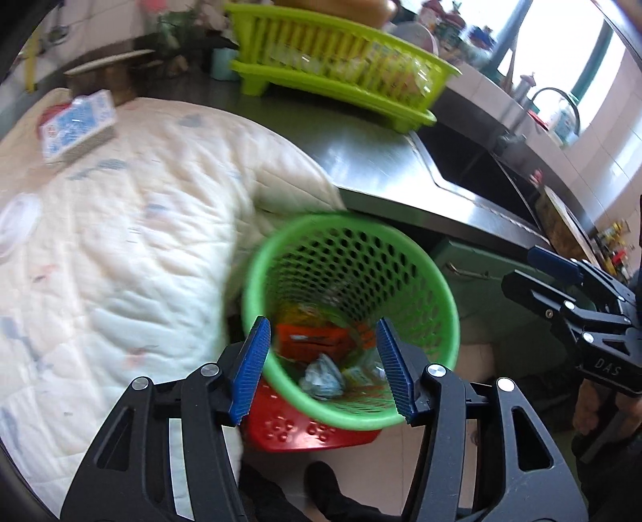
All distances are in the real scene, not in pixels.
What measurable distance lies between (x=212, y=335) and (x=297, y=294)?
0.254 m

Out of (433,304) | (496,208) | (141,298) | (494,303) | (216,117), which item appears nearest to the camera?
(141,298)

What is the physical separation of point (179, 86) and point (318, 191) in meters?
0.390

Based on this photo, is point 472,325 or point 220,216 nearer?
point 220,216

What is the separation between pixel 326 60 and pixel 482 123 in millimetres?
628

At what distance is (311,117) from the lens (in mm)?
353

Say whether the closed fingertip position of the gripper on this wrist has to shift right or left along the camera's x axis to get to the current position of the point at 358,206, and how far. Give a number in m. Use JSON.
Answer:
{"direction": "right", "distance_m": 0.044}

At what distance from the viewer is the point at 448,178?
0.778 meters

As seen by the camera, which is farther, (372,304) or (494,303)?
(494,303)

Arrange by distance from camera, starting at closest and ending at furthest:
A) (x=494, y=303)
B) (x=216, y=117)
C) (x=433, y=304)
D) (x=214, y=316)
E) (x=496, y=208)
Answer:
1. (x=214, y=316)
2. (x=216, y=117)
3. (x=433, y=304)
4. (x=496, y=208)
5. (x=494, y=303)

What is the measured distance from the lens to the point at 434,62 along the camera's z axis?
0.917 feet

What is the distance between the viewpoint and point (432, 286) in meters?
0.326

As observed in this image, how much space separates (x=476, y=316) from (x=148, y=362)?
0.803 m

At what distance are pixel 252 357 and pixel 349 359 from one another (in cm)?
31.8

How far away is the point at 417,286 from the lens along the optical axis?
13.72 inches

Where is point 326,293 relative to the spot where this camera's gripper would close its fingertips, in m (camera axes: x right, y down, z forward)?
(0.005, 0.030, 0.337)

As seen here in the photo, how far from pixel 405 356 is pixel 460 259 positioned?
0.373 meters

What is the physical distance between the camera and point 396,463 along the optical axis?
71.5 centimetres

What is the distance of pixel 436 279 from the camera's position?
321 millimetres

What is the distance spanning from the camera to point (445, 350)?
10.66 inches

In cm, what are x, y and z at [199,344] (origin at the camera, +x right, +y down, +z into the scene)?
(-8.8, 6.0, 15.2)

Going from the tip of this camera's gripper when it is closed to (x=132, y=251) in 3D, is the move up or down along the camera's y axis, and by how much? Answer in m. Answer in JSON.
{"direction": "up", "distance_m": 0.041}

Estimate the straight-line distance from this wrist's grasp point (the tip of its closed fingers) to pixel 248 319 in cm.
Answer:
11.5

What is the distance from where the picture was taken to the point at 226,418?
6.1 cm

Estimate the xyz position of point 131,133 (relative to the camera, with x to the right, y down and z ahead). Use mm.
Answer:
(-248, -163, 216)

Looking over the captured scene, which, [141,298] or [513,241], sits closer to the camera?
[141,298]

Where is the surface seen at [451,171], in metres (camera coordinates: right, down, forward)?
(0.455, -0.312, 0.753)
